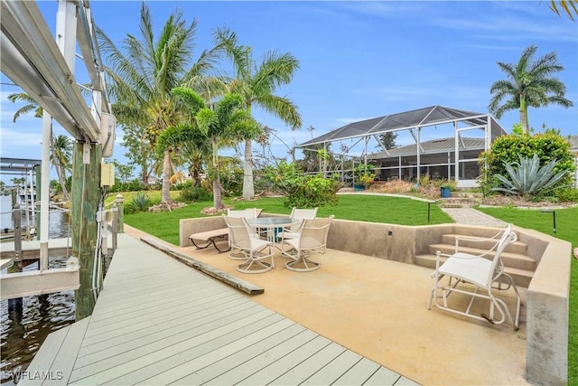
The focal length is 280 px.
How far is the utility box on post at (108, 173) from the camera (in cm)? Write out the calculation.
Opposite edges: (108, 163), (108, 186)
Physical span ≈ 34.8 cm
Span in the image = 186 - 163 = 23 px
Depth = focal length × physical span / span in the image = 280 × 34.8 / 23 = 423.7 cm
